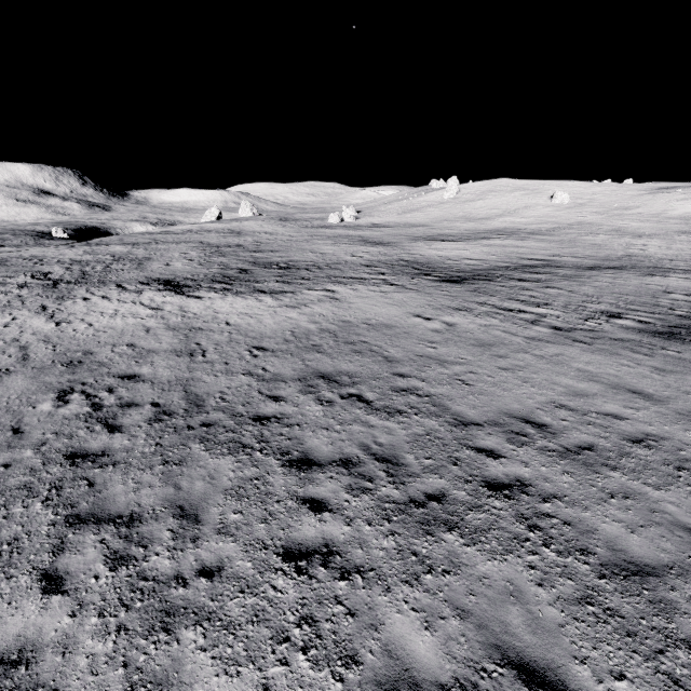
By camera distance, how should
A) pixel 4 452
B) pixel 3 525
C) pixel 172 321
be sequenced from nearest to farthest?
1. pixel 3 525
2. pixel 4 452
3. pixel 172 321

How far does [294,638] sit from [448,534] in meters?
2.89

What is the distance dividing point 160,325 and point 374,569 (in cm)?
1488

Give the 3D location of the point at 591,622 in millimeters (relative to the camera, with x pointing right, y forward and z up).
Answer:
(3344, 4703, -3770)

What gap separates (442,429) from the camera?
28.6 feet

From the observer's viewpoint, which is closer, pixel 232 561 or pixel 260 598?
pixel 260 598

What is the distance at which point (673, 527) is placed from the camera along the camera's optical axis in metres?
6.06

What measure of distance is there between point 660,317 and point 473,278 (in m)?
11.4

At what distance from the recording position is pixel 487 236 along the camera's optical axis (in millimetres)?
48094

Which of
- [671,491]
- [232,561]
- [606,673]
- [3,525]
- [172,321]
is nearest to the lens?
[606,673]

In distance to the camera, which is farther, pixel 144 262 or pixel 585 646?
pixel 144 262

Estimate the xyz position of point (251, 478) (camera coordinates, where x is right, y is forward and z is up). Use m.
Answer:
(-1.97, 7.19, -2.78)

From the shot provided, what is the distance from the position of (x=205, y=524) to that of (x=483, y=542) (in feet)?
15.9

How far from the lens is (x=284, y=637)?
4.56 meters

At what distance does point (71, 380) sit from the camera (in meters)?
11.2

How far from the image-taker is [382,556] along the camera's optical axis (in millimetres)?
5598

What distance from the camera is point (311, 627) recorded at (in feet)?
15.3

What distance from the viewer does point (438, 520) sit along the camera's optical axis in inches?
245

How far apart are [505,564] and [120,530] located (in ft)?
21.4

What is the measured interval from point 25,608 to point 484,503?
292 inches

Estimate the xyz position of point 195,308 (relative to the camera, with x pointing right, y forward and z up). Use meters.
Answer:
(-8.18, 18.89, 2.04)

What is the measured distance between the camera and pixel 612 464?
751 centimetres

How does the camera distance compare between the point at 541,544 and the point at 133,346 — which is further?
the point at 133,346
